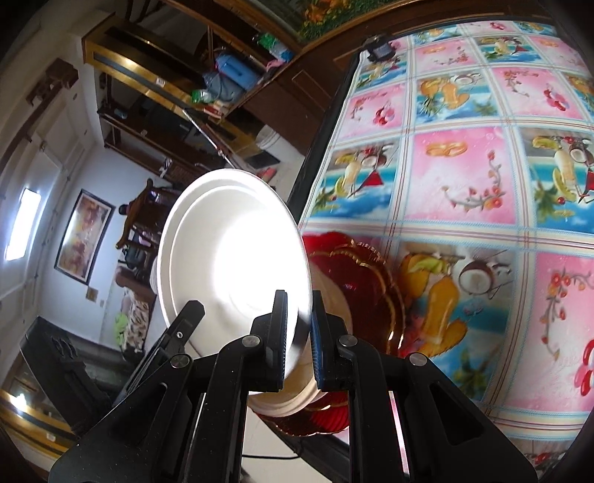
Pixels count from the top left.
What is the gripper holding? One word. Bowl
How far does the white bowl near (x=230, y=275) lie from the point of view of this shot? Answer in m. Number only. 0.2
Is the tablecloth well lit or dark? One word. Lit
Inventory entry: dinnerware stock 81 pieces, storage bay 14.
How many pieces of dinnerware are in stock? There are 81 pieces of dinnerware in stock.
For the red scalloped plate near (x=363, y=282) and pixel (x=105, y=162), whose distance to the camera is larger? pixel (x=105, y=162)
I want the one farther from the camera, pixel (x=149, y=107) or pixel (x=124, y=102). pixel (x=149, y=107)
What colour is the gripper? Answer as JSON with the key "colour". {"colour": "black"}
